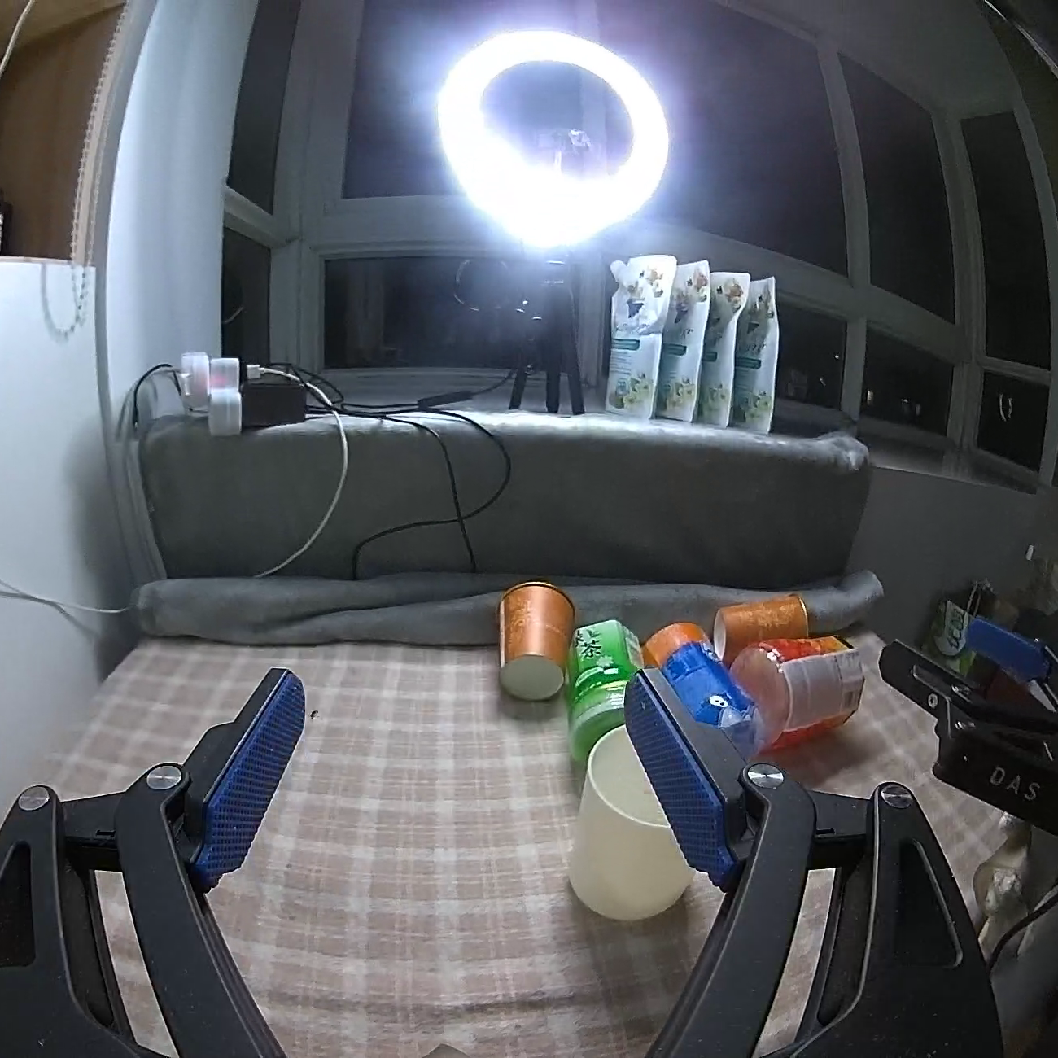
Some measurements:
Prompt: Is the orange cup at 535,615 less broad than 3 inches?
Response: Yes

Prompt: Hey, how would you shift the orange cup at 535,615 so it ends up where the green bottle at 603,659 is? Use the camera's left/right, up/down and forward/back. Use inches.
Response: Right 1.7 inches, down 1.0 inches, back 2.2 inches

